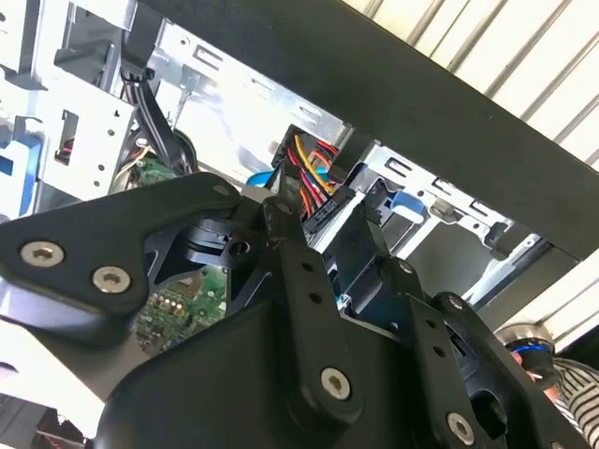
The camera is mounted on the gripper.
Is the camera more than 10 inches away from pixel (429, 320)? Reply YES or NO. NO
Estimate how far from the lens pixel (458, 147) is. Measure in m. 0.152 meters
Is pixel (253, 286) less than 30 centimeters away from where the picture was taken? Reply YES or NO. YES
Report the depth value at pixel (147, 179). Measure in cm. 34.7 centimeters
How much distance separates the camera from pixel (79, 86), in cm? 15.9 centimeters
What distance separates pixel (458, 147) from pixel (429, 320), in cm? 8.4 centimeters
